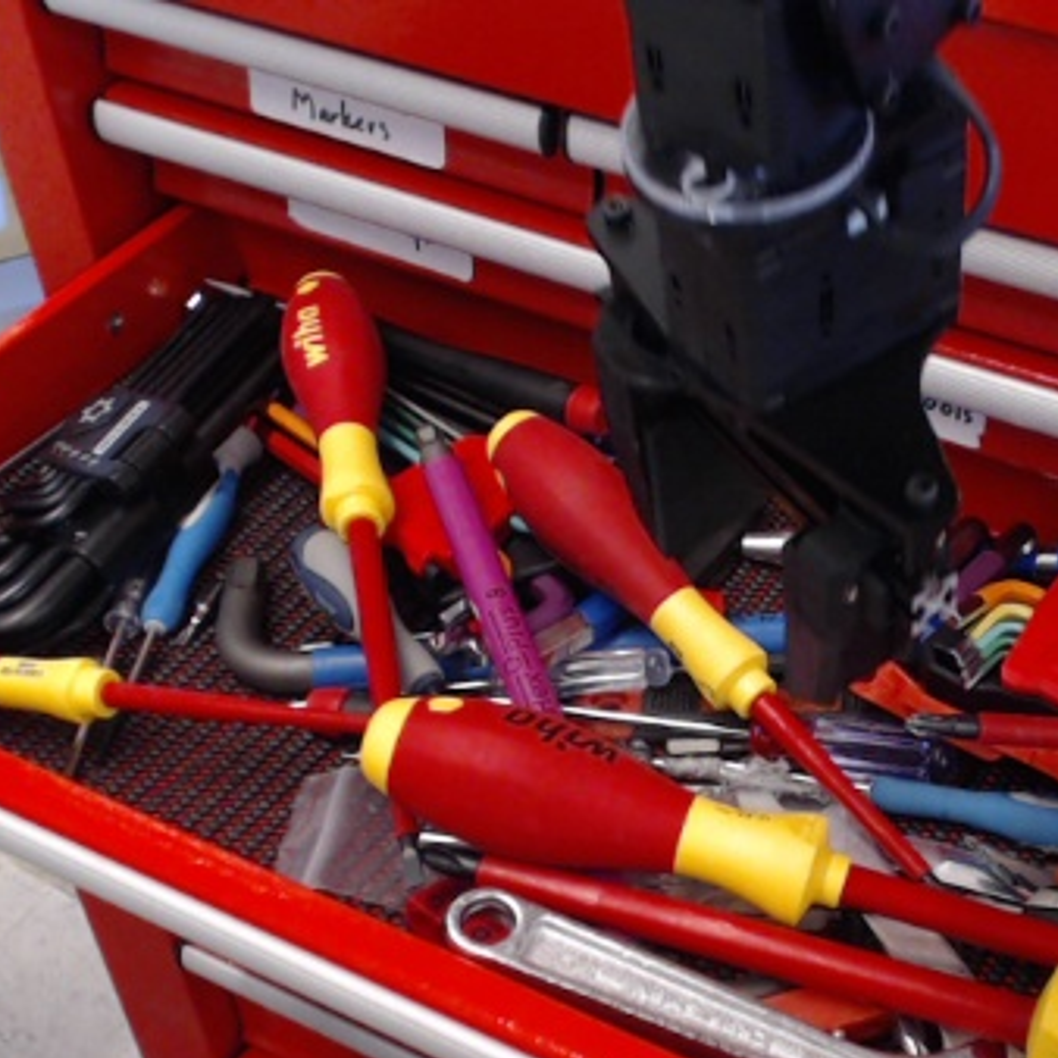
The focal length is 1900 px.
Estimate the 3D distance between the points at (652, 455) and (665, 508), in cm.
1.6
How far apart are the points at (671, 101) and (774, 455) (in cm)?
7.2
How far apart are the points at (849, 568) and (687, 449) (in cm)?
7.4
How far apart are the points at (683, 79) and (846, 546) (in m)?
0.081
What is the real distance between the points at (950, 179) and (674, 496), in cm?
10.2
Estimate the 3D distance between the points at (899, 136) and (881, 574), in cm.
7.2
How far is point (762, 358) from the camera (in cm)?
31.2
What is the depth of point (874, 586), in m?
0.330
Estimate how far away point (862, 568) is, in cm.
32.3
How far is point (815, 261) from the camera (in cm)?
30.4
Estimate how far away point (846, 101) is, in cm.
29.0
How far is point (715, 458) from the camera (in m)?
0.389
